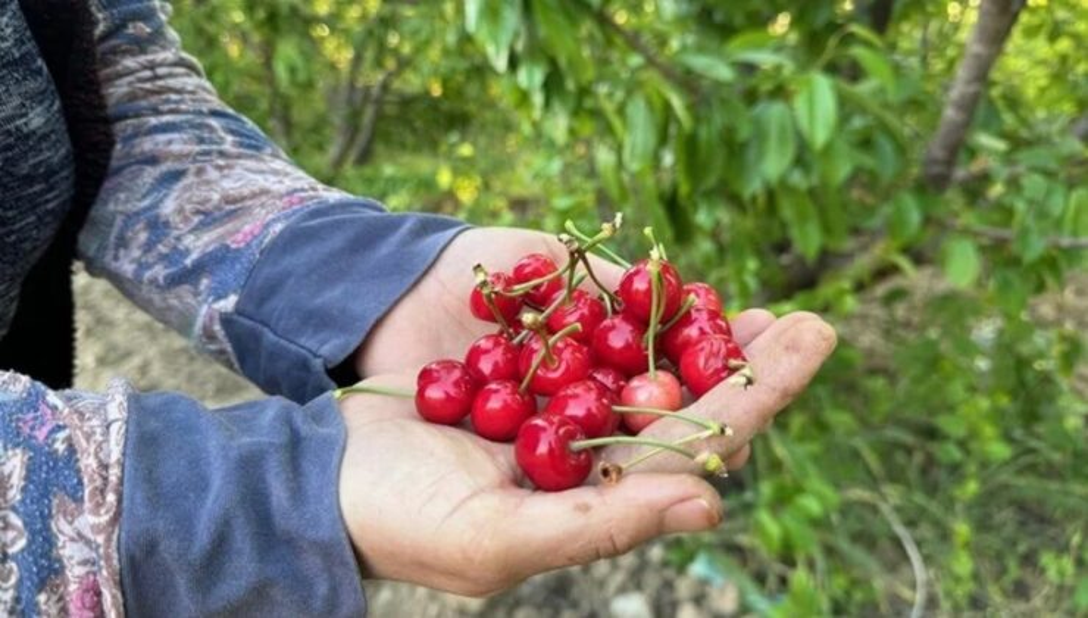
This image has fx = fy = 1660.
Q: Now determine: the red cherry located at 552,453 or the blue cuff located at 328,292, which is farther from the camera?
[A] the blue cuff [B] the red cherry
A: A
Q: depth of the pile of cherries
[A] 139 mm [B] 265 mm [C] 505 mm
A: C
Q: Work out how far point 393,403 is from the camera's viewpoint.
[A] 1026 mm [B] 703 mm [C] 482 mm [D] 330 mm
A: C
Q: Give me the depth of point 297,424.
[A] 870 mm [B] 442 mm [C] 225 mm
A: B
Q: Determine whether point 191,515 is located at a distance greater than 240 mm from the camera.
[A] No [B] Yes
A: B
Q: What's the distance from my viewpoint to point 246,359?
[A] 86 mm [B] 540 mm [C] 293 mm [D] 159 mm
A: B
